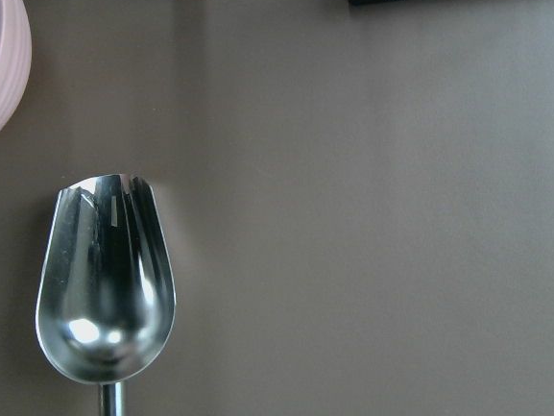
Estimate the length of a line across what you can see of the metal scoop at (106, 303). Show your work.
True size: about 14.5 cm
Edges: (93, 382), (127, 177)
Size in the image = sqrt((127 - 93)^2 + (382 - 177)^2) = 208 px
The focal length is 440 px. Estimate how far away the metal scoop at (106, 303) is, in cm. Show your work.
Depth = focal length * true size / size in the image = 440 * 14.5 / 208 = 30.7 cm
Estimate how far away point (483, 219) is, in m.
0.347
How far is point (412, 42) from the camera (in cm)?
35.2
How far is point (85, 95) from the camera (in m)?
0.351
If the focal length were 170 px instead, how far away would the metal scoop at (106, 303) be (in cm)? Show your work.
Depth = focal length * true size / size in the image = 170 * 14.5 / 208 = 11.9 cm
